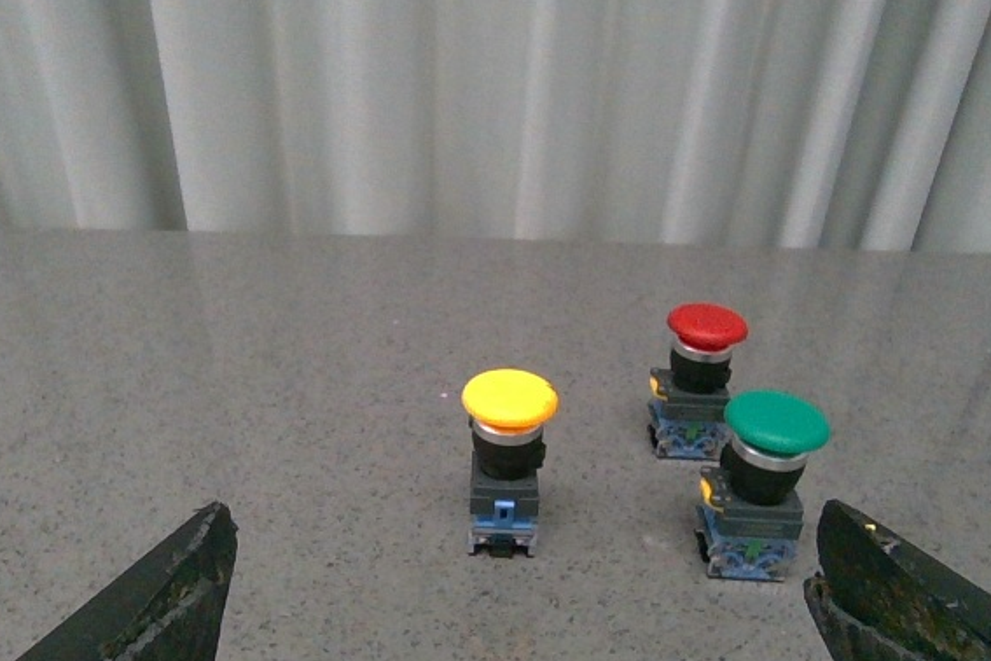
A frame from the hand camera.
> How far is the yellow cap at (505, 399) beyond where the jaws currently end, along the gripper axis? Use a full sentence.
The yellow cap at (505, 399) lies ahead of the gripper tips, along the gripper axis, by 6.3 in.
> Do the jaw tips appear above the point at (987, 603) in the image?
Yes.
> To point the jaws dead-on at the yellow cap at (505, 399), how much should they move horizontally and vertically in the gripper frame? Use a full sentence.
In the gripper frame, pointing the fingers straight at the yellow cap at (505, 399) calls for a shift of 0.5 in to the right and 3.2 in down.
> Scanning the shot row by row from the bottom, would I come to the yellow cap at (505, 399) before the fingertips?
No.
